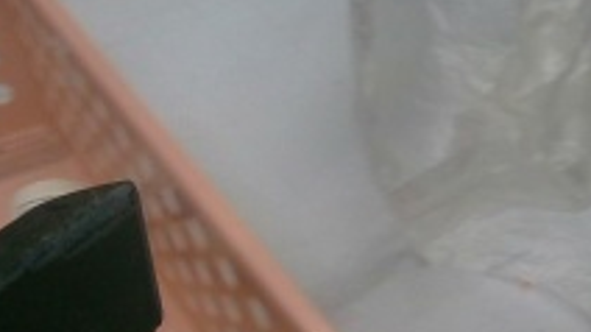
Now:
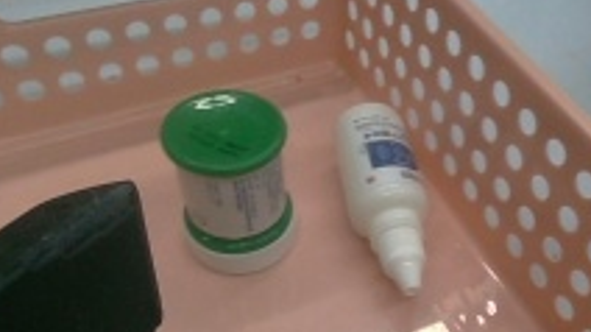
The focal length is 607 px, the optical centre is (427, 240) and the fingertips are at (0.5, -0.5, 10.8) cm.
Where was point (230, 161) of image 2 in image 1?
out of view
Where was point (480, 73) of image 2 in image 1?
[128, 147]
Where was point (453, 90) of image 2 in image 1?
[119, 164]
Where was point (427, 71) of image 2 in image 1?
[99, 141]
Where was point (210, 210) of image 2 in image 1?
out of view
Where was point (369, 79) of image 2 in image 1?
[73, 147]
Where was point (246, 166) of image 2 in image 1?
out of view
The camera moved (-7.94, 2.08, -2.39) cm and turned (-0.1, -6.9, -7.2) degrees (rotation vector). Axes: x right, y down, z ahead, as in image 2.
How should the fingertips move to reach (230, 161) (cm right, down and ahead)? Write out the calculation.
Same point in image 1: out of view, so can't triangulate
Estimated depth ≈ 18.7 cm
Right of the camera = (x - centre x) · depth / focal length = (230 - 427) · 18.7 / 607 = -6.1 cm
Down from the camera = (y - centre y) · depth / focal length = (161 - 240) · 18.7 / 607 = -2.4 cm
Offset = (right, down, depth) - fingertips = (-6.1, -2.4, 18.7) - (0.5, -0.5, 10.8) = (-6.6, -1.9, 7.9) cm
Is that point where the fingertips would close? no
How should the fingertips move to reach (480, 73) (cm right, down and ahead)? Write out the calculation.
Same point in image 1: (128, 147)
Lens distortion: small
Without the rotation = (128, 147) rotated by (0.1, 6.9, 7.2) degrees = (227, 120)
Parallax in x = 227 - 480 = -253 px
Pixels from centre = 227 - 427 = -200 px
Depth = (focal length · move right - pixels from centre · move ahead) / parallax = (607 · (-7.94) - (-200) · (-2.39)) / (-253) = (-4819.58 - 478) / (-253) = -5297.58 / (-253) = 20.9 cm
Right of the camera = (x - centre x) · depth / focal length = (480 - 427) · 20.9 / 607 = 1.8 cm
Down from the camera = (y - centre y) · depth / focal length = (73 - 240) · 20.9 / 607 = -5.8 cm
Offset = (right, down, depth) - fingertips = (1.8, -5.8, 20.9) - (0.5, -0.5, 10.8) = (1.3, -5.3, 10.1) cm
Is that point where the fingertips would close? no
